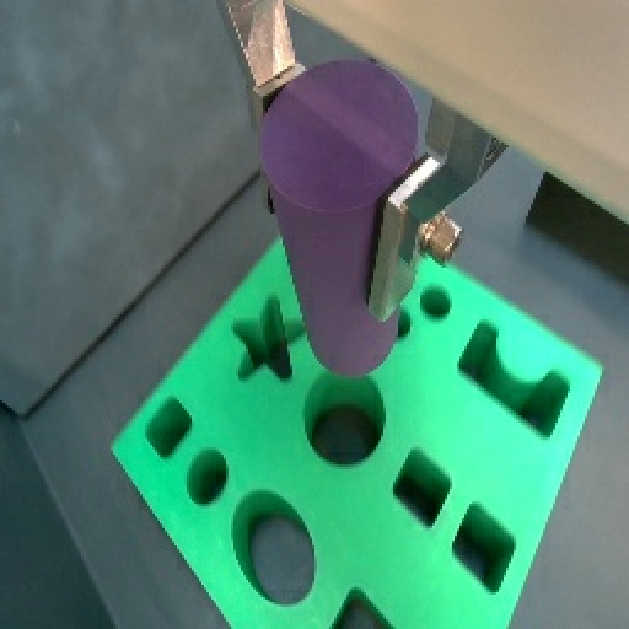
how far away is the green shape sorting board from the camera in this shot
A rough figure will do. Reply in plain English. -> The depth at the green shape sorting board is 25 cm.
